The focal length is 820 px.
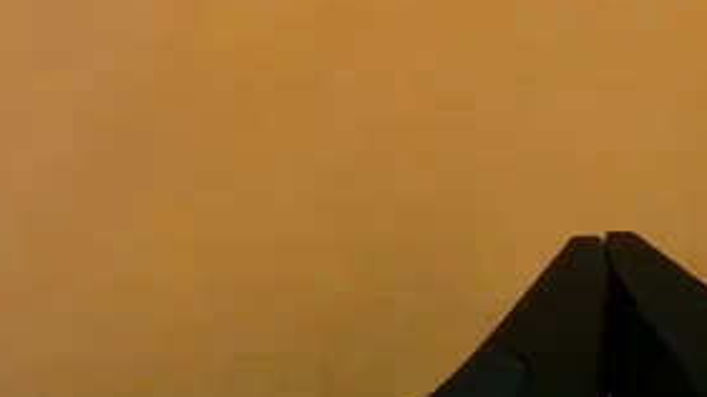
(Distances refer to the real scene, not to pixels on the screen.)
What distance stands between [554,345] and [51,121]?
8.5 centimetres

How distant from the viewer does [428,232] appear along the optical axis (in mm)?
130

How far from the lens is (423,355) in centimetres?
12.3

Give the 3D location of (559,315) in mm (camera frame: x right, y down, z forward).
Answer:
(20, 11, 78)

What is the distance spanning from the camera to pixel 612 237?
10.0 cm

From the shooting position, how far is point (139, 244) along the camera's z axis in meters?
0.122

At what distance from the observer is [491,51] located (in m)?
0.144

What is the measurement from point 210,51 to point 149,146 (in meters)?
0.019

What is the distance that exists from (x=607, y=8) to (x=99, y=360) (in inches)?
4.21

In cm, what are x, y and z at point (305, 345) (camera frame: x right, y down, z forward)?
(-0.6, 2.1, 12.1)

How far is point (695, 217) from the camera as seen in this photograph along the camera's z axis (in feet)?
0.458

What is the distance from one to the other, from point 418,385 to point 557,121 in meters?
0.052

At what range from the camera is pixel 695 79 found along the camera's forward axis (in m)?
0.151

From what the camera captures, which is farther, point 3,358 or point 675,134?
point 675,134

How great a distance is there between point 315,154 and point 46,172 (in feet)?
0.121

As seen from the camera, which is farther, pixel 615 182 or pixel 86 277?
pixel 615 182

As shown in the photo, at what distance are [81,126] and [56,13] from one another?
1.9cm

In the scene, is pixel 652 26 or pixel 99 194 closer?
pixel 99 194

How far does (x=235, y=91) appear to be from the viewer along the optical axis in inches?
5.22

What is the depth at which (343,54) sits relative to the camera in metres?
0.139

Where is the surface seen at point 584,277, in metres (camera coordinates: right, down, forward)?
(0.025, 0.009, 0.087)
